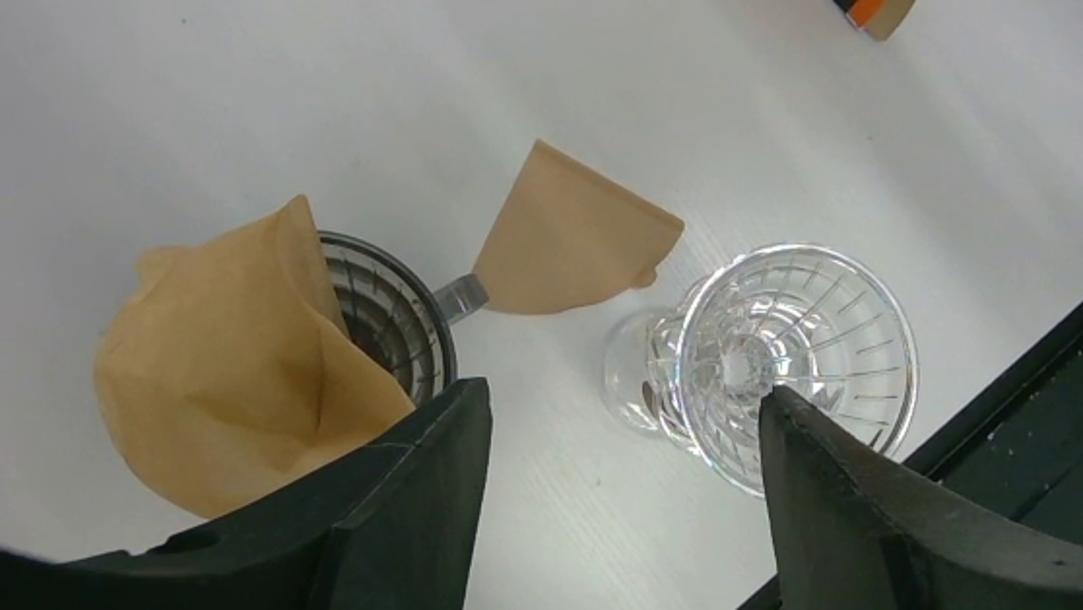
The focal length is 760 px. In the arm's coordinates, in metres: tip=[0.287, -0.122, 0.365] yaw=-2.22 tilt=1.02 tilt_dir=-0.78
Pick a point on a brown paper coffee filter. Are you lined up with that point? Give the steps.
Brown paper coffee filter: pixel (231, 379)
Going straight down, the gripper lands at: (521, 409)
Offset right in the image ≈ -0.118 m
Offset up in the image ≈ 0.011 m
Image right, in the arm's axes = (cos(yaw), sin(yaw)) = (cos(-2.22), sin(-2.22)) = (-0.605, -0.797)
Image up, in the arm's axes = (-sin(yaw), cos(yaw)) = (0.797, -0.605)
Move = offset right × image right + offset up × image up = -0.118 × (-0.605, -0.797) + 0.011 × (0.797, -0.605) = (0.080, 0.087) m
Target = tip + move = (0.287, -0.122) + (0.080, 0.087) = (0.367, -0.035) m
Distance to move = √(0.080² + 0.087²) = 0.118 m
Lined up (within 0.02 m)? 0.118 ≥ 0.02, so no
